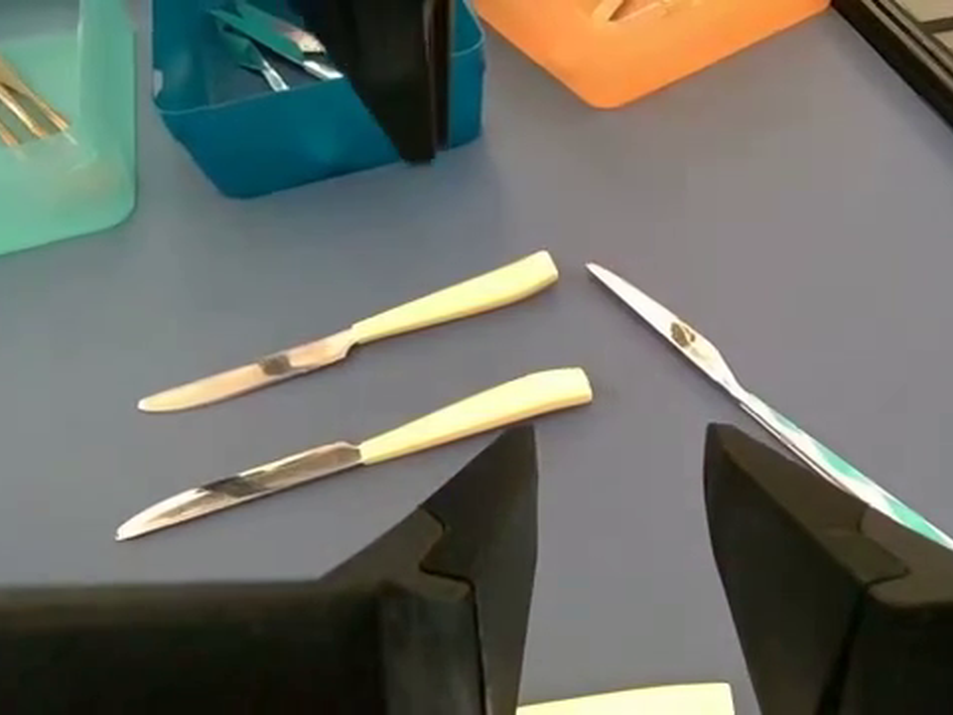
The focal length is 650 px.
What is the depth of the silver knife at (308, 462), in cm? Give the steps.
True size ≈ 20.8 cm
Opposite edges: (140, 513), (587, 380)
Size in the image = sqrt((587 - 140)^2 + (513 - 380)^2) = 466 px
Depth = focal length * true size / size in the image = 650 * 20.8 / 466 = 29.0 cm
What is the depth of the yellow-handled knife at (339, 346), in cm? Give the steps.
True size ≈ 20.6 cm
Opposite edges: (166, 411), (555, 266)
Size in the image = sqrt((555 - 166)^2 + (411 - 266)^2) = 415 px
Depth = focal length * true size / size in the image = 650 * 20.6 / 415 = 32.3 cm
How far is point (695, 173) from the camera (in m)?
0.401
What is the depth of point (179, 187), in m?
0.400
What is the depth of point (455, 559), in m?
0.064
